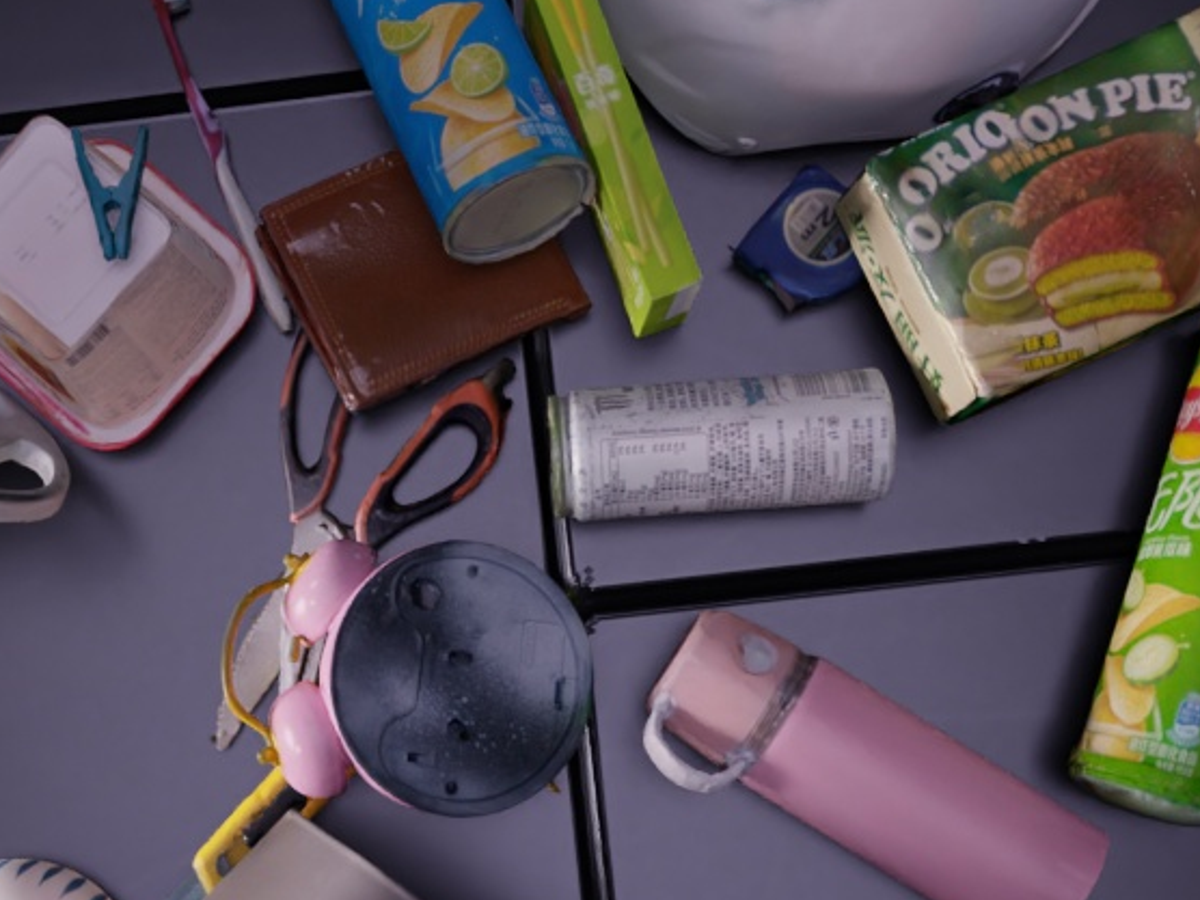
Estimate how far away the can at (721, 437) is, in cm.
86.7
